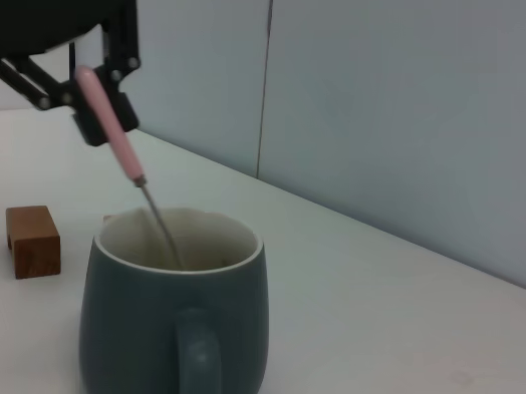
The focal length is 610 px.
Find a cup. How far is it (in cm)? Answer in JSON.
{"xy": [160, 335], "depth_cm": 24.6}
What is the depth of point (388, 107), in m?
0.527
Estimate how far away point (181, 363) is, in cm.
22.4
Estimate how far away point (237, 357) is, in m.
0.260
